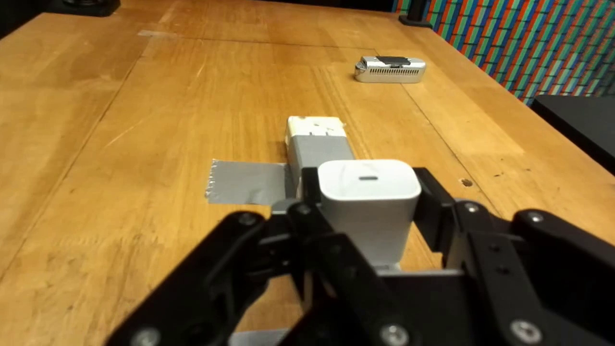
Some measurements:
Operator: Need depth of the strip at (316, 127) from the camera.
Robot: About 27.4 centimetres.
Operator: Need depth of the surface at (455, 93) from the camera.
Robot: About 42.7 centimetres.
Operator: Need depth of the surface at (216, 271) from the camera.
Robot: About 9.1 centimetres.
